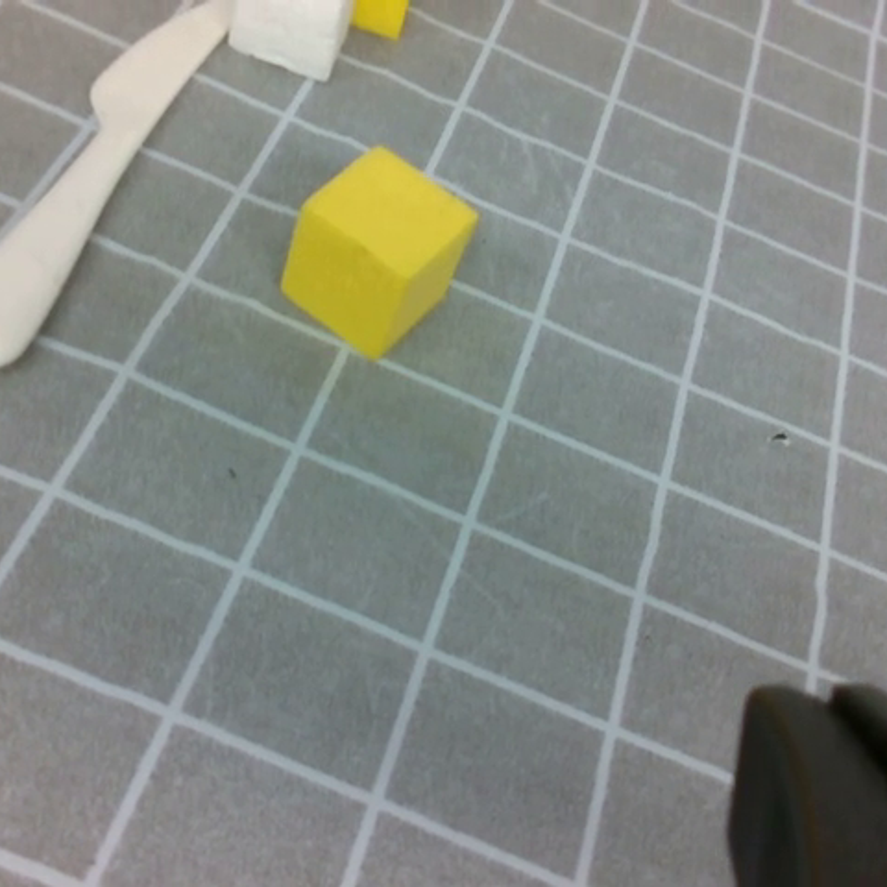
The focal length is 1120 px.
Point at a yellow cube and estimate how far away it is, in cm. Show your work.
Location: (381, 239)
Edge pixels: (321, 323), (427, 178)
Apparent span = sqrt((427 - 321)^2 + (323 - 178)^2) = 180 px
Real span ≈ 4.9 cm
Depth = focal length * real span / apparent span = 1120 * 4.9 / 180 = 30.5 cm
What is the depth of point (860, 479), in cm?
33.5
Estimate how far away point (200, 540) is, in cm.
27.0
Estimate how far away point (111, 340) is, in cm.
29.5
